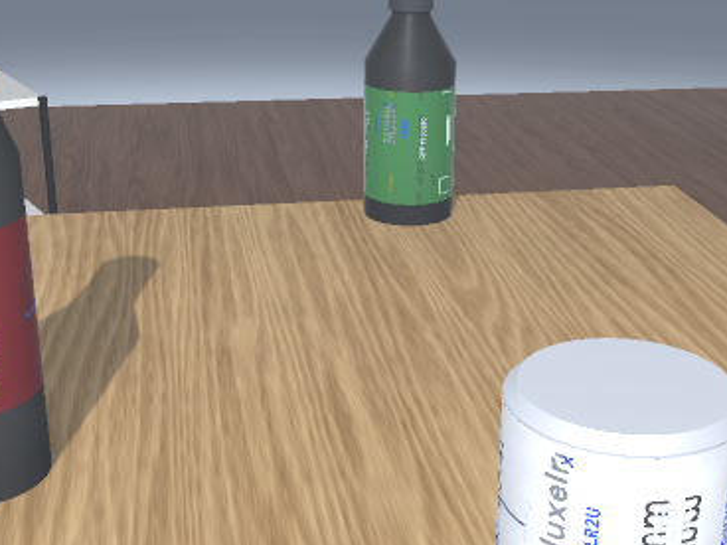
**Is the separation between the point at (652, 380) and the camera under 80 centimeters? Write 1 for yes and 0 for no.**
1

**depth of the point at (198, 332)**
67.4 centimeters

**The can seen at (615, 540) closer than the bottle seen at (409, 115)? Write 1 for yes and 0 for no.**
1

